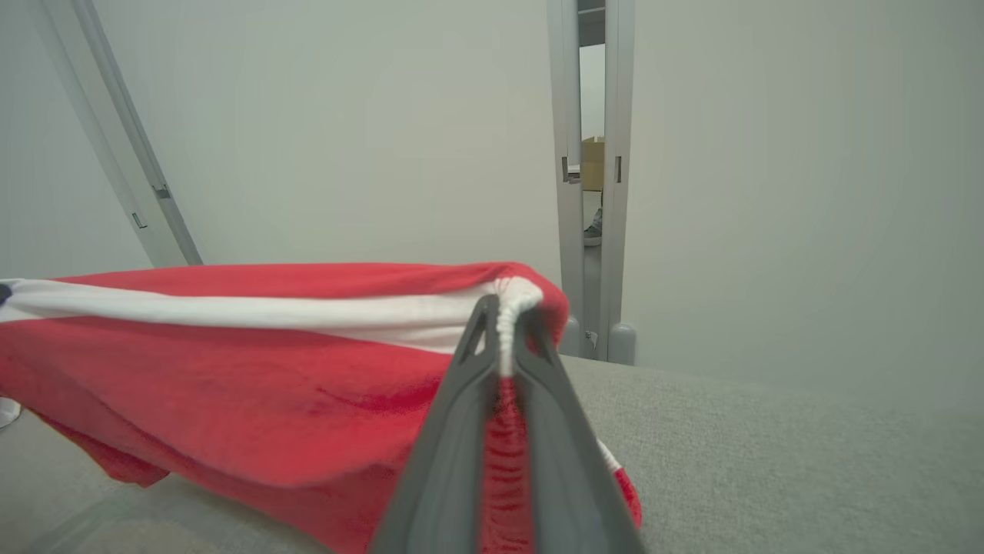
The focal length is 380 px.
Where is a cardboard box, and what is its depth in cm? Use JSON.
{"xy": [591, 161], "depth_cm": 52.2}
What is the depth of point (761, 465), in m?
0.24
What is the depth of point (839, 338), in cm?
49.5
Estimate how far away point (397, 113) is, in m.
0.60
